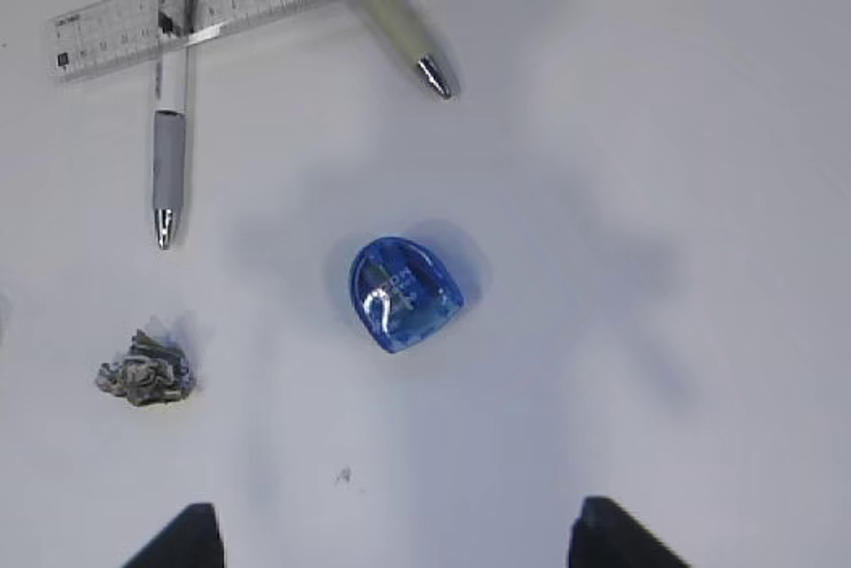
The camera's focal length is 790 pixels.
the blue pencil sharpener grasp width = 0.036 m
distance from camera to the blue pencil sharpener = 0.292 m
